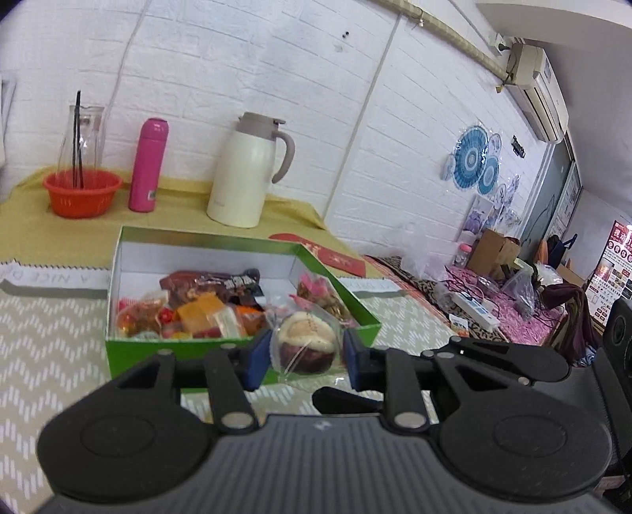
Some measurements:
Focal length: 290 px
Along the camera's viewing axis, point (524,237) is 2035 millimeters out.
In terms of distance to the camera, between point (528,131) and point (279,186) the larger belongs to point (528,131).
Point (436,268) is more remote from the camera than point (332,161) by 230 millimeters.
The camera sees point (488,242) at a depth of 1446 millimeters.
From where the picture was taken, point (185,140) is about 596 millimeters away.
